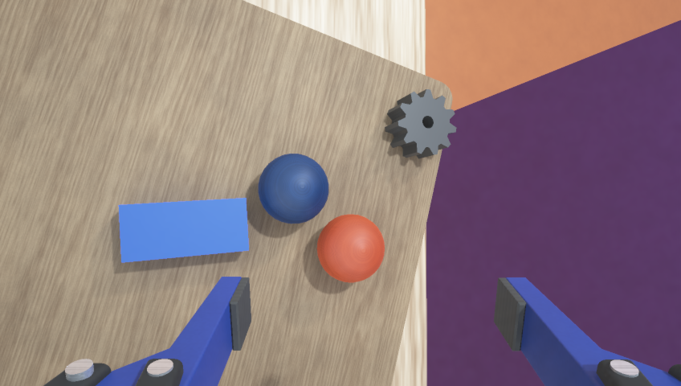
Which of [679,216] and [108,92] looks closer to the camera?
[108,92]

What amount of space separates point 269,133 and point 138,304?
0.129 meters

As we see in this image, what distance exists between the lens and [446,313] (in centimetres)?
89.9

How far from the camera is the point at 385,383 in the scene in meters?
0.301

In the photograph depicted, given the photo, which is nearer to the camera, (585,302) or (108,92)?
(108,92)

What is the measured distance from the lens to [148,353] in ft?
0.831

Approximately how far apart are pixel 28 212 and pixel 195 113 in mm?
105

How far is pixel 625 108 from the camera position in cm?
53.9

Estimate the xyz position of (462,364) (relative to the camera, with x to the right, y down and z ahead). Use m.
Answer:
(0.236, 0.333, 0.843)

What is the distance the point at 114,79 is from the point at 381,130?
17.2cm

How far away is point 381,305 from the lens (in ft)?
0.995

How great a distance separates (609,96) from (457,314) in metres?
0.488

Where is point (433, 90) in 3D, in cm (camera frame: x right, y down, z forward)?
(7.0, -7.7, 32.6)

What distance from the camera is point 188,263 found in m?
0.263

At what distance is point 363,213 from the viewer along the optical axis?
11.91 inches

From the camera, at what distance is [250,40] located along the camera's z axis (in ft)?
0.928

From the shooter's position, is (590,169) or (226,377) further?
(590,169)
